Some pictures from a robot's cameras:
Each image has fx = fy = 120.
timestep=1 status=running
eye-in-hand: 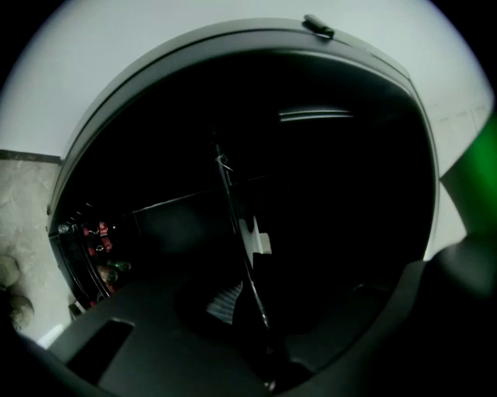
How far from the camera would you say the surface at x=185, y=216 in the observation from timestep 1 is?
0.335 m
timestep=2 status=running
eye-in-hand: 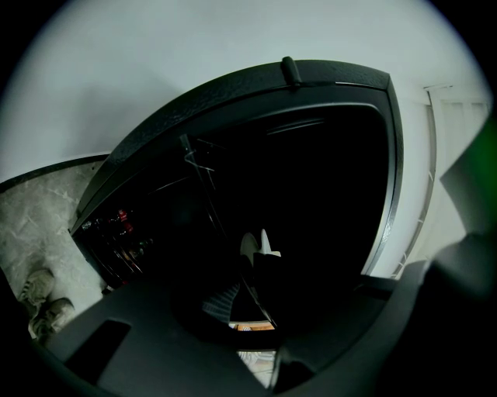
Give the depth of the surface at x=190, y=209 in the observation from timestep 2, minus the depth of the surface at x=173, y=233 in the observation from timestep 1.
0.076 m
